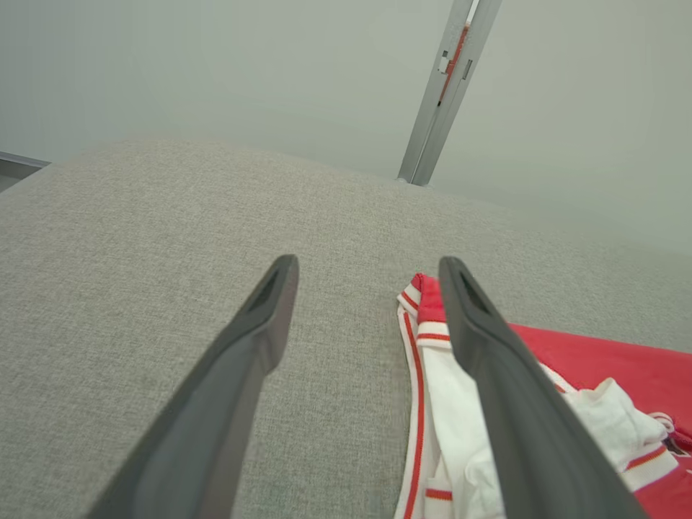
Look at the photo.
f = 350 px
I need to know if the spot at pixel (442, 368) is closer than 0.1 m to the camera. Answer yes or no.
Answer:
no
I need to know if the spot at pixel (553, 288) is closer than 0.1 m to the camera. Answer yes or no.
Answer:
no
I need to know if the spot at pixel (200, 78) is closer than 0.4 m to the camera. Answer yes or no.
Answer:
no
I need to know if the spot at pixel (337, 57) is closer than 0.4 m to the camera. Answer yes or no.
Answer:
no
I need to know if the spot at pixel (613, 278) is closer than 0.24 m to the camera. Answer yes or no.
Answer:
no
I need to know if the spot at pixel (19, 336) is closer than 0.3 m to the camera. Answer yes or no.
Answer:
yes
